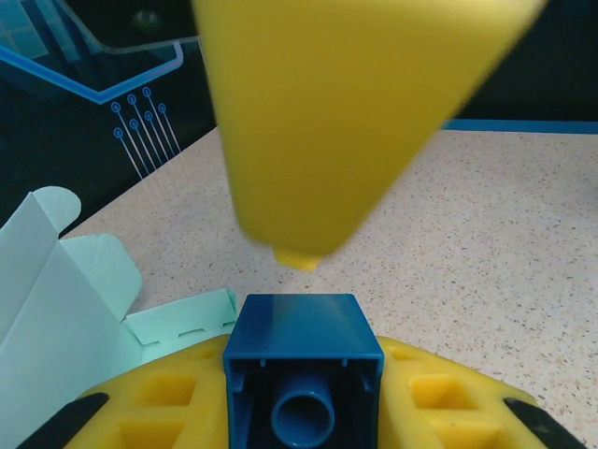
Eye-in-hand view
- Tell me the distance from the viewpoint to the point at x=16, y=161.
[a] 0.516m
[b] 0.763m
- a
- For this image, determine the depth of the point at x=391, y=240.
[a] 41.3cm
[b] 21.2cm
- a
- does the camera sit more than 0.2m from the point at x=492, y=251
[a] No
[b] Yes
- b
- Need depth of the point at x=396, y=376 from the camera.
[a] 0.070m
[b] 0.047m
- a
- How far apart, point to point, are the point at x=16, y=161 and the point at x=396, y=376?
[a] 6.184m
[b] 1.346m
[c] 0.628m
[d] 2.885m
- c
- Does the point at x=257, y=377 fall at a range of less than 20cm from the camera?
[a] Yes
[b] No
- a
